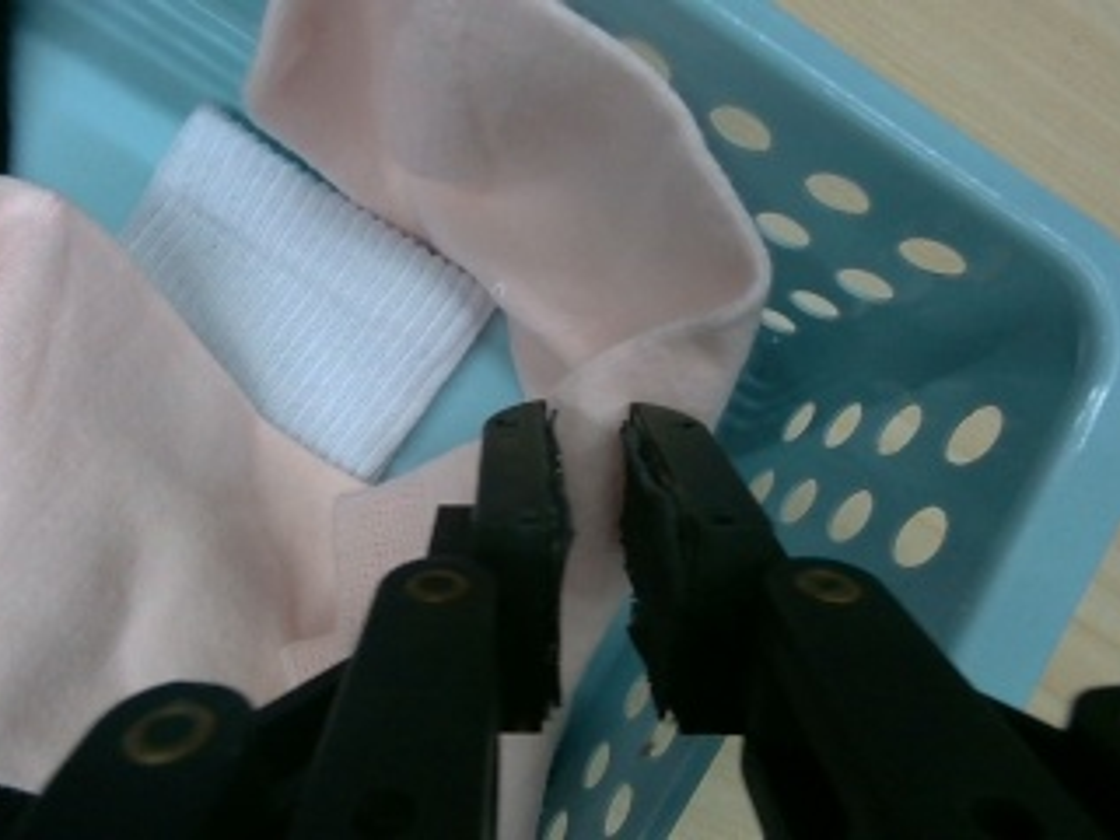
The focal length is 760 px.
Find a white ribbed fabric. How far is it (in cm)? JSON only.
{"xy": [337, 316], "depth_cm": 15.1}
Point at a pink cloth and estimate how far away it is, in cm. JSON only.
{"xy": [64, 540], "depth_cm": 11.5}
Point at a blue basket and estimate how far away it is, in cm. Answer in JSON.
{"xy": [939, 428], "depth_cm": 10.5}
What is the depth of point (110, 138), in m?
0.154
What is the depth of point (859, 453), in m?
0.121
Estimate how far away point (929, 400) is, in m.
0.110
